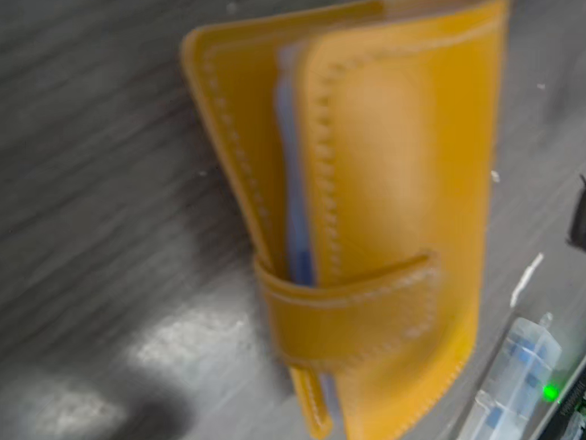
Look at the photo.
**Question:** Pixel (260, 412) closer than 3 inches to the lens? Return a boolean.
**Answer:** false

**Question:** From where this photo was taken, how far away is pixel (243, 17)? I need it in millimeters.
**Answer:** around 89 millimeters

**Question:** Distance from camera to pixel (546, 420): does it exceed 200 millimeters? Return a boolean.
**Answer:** true

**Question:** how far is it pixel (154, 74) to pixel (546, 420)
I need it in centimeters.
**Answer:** around 33.5 centimeters

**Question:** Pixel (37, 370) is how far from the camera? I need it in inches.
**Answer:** around 3.4 inches

